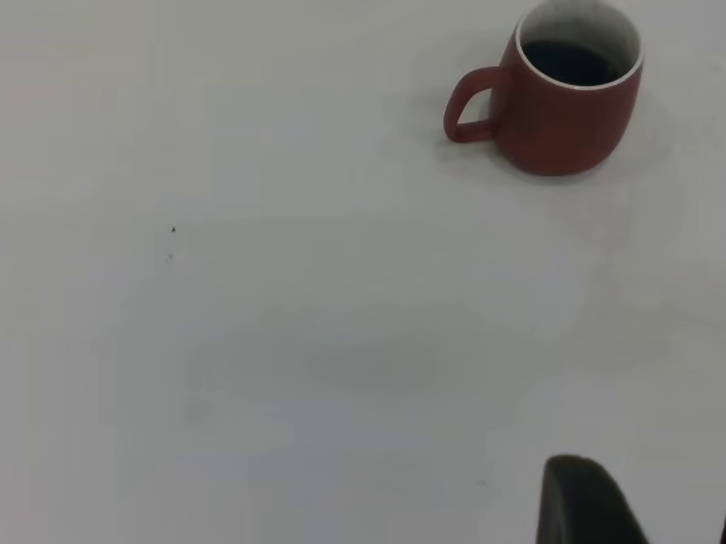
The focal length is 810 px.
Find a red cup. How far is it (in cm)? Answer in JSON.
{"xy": [552, 126], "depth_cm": 51.1}
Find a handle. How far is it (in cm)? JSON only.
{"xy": [479, 80], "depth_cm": 51.7}
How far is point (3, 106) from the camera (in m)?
0.589
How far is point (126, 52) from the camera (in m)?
0.609
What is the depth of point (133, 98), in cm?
59.0
